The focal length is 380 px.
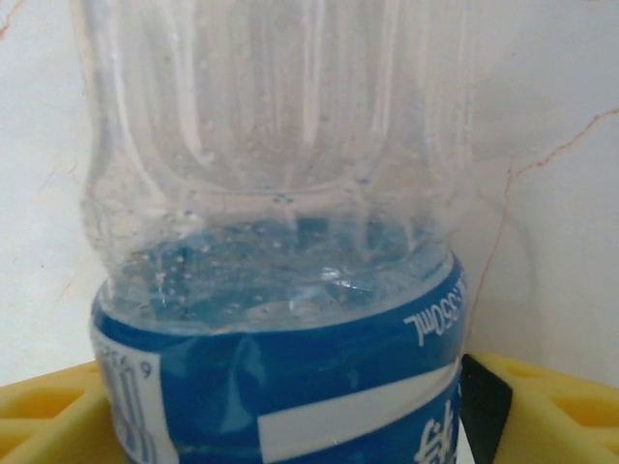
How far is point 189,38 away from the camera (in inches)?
4.34

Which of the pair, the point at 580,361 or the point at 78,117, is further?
the point at 78,117

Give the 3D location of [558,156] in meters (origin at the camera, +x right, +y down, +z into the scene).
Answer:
(0.061, -0.019, 0.092)

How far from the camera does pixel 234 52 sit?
0.108 meters

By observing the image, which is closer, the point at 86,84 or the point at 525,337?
the point at 525,337

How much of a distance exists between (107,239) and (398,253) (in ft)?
0.293

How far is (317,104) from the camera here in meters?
0.103

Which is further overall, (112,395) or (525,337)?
(525,337)

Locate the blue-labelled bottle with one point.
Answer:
(280,291)

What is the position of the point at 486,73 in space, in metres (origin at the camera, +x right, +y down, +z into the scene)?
(0.045, -0.040, 0.095)

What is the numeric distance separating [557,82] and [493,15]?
0.023 meters

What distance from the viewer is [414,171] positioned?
0.098 metres

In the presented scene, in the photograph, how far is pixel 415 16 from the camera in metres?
0.098

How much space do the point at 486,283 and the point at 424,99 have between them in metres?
0.050

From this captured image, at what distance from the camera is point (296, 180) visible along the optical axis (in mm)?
105

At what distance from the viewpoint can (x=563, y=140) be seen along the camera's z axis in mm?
92

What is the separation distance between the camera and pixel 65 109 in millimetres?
121

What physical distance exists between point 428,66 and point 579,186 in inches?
1.87
